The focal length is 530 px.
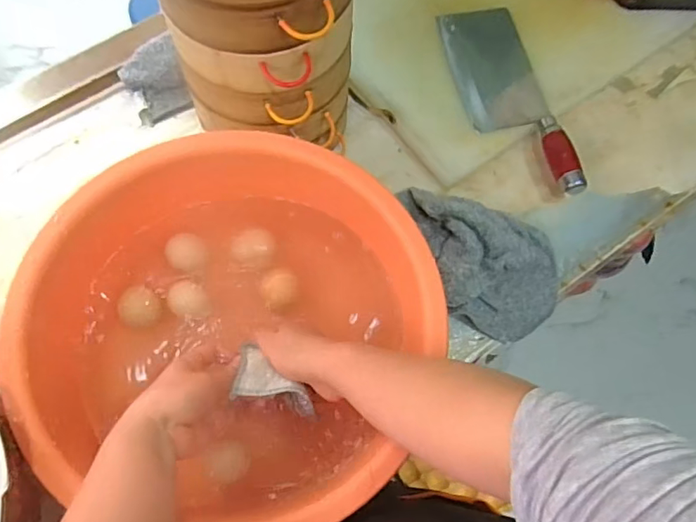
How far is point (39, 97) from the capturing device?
0.682m

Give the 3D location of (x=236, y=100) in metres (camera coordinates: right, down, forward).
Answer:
(-0.108, -0.152, 0.533)

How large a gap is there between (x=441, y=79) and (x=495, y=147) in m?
0.121

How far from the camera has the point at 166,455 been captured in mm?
389

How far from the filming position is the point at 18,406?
1.320ft

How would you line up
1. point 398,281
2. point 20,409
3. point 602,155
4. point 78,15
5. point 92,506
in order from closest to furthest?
point 92,506
point 20,409
point 398,281
point 602,155
point 78,15

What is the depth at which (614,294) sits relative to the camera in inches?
54.34

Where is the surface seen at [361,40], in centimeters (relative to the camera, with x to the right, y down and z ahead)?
(1.7, -28.2, 72.5)

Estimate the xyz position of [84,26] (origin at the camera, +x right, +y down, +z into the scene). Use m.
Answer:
(-0.779, -0.680, 1.643)

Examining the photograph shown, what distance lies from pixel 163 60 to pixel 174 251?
26.9 cm

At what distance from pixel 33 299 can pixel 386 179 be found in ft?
1.307

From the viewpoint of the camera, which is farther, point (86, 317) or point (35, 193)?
point (35, 193)

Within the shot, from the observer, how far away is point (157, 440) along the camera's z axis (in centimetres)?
38.7

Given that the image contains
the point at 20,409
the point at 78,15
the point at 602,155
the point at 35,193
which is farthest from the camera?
the point at 78,15

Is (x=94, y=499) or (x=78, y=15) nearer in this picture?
(x=94, y=499)

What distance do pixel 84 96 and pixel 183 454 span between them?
1.578ft

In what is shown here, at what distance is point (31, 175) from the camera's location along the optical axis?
62.3cm

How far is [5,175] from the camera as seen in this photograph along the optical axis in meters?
0.624

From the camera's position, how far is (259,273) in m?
0.538

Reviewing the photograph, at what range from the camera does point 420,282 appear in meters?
0.462

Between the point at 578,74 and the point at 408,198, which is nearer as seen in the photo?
the point at 408,198

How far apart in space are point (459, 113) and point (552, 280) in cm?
23.8

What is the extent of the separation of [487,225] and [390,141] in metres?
0.170
